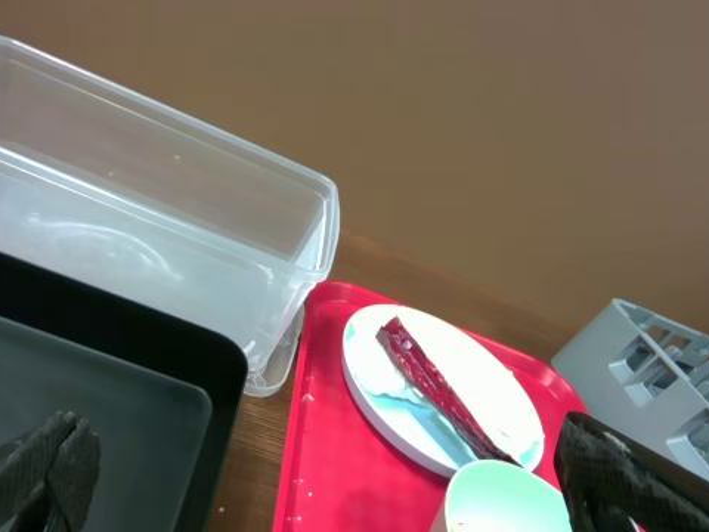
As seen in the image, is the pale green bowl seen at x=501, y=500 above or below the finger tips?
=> below
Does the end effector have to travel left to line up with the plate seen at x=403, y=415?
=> no
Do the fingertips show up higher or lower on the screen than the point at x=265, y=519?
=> higher
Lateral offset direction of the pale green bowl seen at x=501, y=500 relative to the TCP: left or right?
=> right
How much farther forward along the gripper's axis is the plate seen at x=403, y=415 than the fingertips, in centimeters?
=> around 19.7 centimeters
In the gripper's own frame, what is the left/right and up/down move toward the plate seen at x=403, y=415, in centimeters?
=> right by 5.6 centimeters, down by 18.0 centimeters
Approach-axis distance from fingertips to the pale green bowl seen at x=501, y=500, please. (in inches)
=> around 5.5 inches
